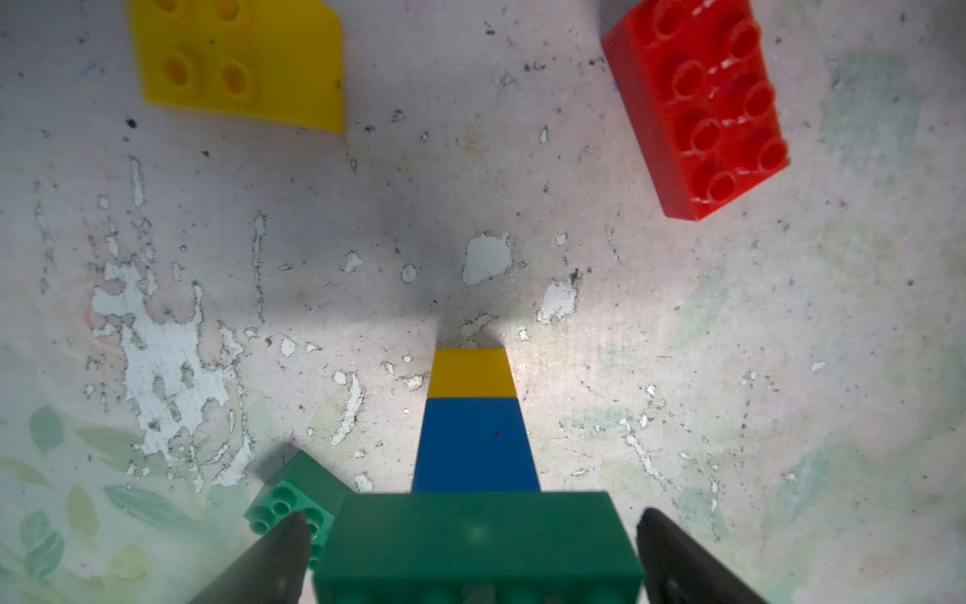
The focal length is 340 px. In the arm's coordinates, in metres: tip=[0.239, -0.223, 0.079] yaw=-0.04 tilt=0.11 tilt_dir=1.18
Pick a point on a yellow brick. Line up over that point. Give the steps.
Yellow brick: pixel (246, 57)
Where the gripper would land: (467, 383)
Offset right in the image ~ -0.065 m
Offset up in the image ~ 0.115 m
Image right, in the arm's axes = (cos(yaw), sin(yaw)) = (cos(-0.04), sin(-0.04)) = (0.999, -0.040)
Image up, in the arm's axes = (-sin(yaw), cos(yaw)) = (0.040, 0.999)
Move = offset right * image right + offset up * image up = -0.065 * (0.999, -0.040) + 0.115 * (0.040, 0.999) = (-0.060, 0.117) m
New position = tip + move = (0.239, -0.223) + (-0.060, 0.117) = (0.179, -0.106) m
Length of the move = sqrt((-0.060)**2 + 0.117**2) = 0.131 m
Lined up before moving (within 0.02 m)? 0.131 >= 0.02, so no
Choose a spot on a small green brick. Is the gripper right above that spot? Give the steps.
Small green brick: pixel (303, 487)
Where the gripper would land: (467, 383)
Offset right in the image ~ -0.076 m
Offset up in the image ~ -0.041 m
Image right, in the arm's axes = (cos(yaw), sin(yaw)) = (cos(-0.04), sin(-0.04)) = (0.999, -0.040)
Image up, in the arm's axes = (-sin(yaw), cos(yaw)) = (0.040, 0.999)
Move = offset right * image right + offset up * image up = -0.076 * (0.999, -0.040) + (-0.041) * (0.040, 0.999) = (-0.078, -0.038) m
New position = tip + move = (0.239, -0.223) + (-0.078, -0.038) = (0.161, -0.261) m
Length of the move = sqrt((-0.078)**2 + (-0.038)**2) = 0.087 m
Lined up (within 0.02 m)? 0.087 >= 0.02, so no
